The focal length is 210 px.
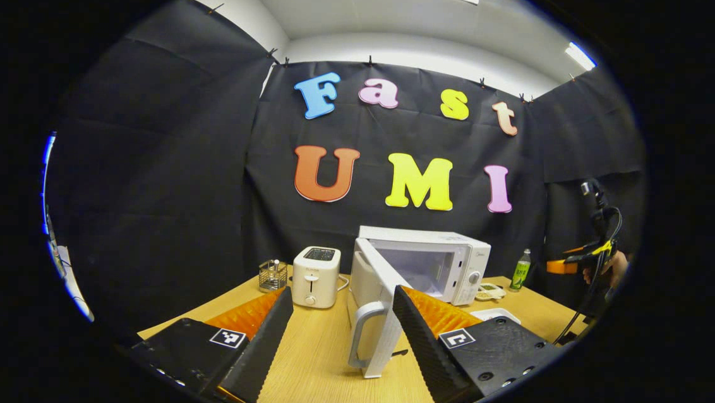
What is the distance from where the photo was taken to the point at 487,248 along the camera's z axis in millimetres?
496

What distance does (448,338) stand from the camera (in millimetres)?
63

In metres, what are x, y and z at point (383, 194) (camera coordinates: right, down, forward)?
(0.120, -0.037, 0.941)

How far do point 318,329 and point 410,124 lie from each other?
1060 mm

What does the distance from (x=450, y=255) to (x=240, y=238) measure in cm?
91.2

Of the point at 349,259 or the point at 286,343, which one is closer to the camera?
the point at 286,343

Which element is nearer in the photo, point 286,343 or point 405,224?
point 286,343

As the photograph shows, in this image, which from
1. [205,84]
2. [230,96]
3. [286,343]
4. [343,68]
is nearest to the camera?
[286,343]

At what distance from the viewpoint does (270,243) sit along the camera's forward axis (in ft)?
2.958

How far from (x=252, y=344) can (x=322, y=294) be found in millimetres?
467

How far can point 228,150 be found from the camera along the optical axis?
0.769 metres

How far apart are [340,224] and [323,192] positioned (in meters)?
0.184

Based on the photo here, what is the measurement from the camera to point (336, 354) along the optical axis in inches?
11.35

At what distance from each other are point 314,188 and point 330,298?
58.5 cm

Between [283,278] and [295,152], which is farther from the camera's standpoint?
[295,152]

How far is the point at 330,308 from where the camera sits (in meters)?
0.491

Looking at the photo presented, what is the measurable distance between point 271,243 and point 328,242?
28.6 centimetres

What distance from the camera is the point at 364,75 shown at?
0.980m

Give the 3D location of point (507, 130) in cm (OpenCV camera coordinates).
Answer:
(94.3, -50.3, 93.1)

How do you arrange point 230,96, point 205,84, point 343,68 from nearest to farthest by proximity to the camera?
point 205,84 → point 230,96 → point 343,68

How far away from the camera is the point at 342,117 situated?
3.157ft

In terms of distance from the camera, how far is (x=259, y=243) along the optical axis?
895mm

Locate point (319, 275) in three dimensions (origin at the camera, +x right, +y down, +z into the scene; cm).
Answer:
(-9.7, 21.5, 47.8)
